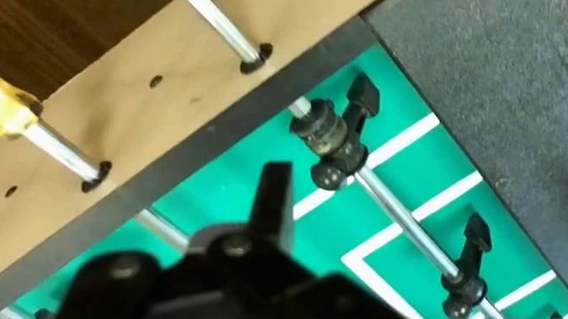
point (456, 40) z distance from camera	400 millimetres
point (60, 110) depth estimate	663 millimetres
measured distance point (65, 67) to point (253, 179)	957 millimetres
point (253, 179) camera distance	559 millimetres
